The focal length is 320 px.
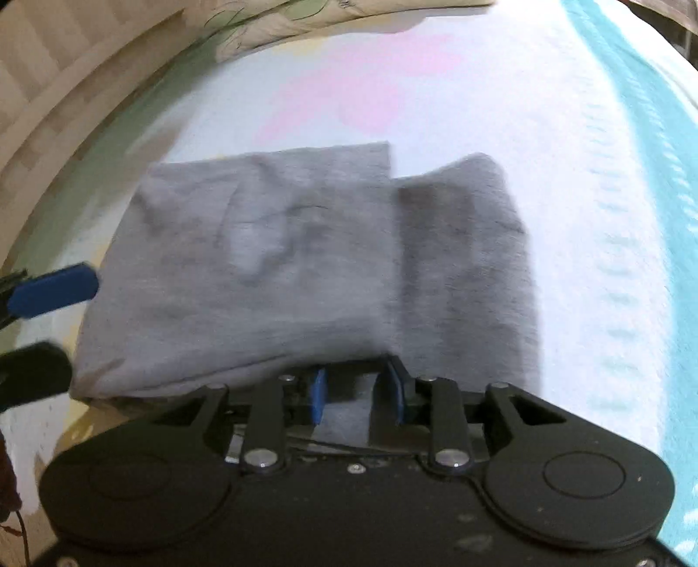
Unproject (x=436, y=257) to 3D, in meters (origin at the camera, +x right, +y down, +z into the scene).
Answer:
(0.043, -0.017, 0.170)

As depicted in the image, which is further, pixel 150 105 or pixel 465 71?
pixel 150 105

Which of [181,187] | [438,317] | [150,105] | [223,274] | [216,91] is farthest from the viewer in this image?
[150,105]

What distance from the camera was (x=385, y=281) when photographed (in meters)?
0.168

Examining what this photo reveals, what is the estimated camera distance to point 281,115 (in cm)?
35.0

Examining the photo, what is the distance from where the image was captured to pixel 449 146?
24.7 centimetres

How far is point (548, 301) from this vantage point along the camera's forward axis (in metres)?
0.166

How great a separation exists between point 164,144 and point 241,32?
35.7 centimetres

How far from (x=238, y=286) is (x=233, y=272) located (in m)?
0.011

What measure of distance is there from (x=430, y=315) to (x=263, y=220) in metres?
0.124

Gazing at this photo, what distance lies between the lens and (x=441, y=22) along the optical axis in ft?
1.305

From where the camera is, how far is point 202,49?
0.800 meters

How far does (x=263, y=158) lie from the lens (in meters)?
0.234

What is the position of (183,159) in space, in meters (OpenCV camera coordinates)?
(-0.236, -0.176, 0.376)

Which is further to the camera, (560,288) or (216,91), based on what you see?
(216,91)

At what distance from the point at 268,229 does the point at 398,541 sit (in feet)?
0.628

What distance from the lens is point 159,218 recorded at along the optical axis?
0.752ft

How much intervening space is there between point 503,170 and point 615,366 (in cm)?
16.1

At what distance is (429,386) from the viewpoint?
0.314ft

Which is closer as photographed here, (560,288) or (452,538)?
(452,538)

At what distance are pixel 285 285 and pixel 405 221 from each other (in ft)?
0.258

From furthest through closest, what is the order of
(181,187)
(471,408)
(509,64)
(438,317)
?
(509,64) > (181,187) > (438,317) > (471,408)

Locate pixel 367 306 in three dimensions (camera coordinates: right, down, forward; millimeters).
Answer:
(6, 9, 162)
